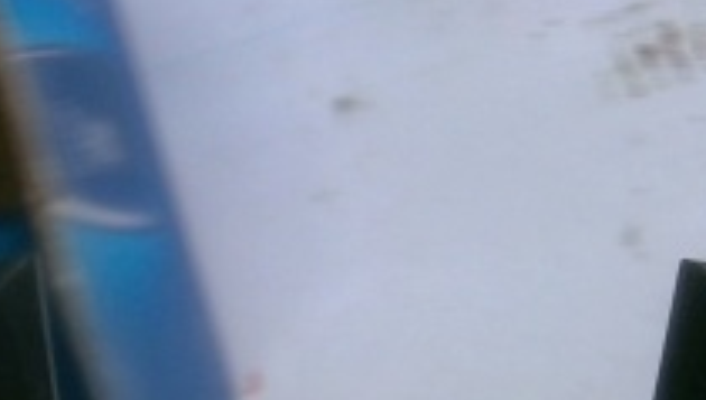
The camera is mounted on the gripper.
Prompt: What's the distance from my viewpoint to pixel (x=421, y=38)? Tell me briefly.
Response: The z-distance from the camera to pixel (x=421, y=38) is 333 mm.

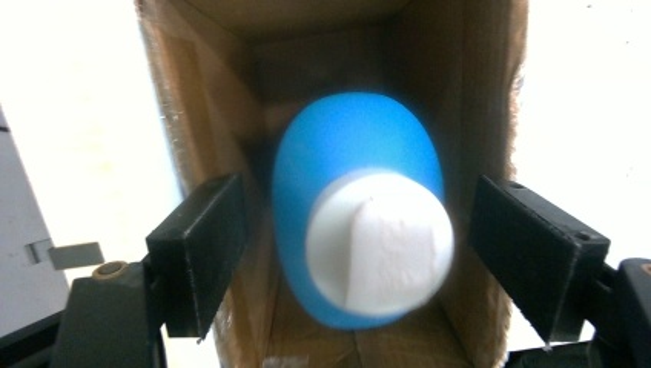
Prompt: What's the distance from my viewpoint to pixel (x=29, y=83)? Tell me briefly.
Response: The z-distance from the camera to pixel (x=29, y=83) is 245 mm.

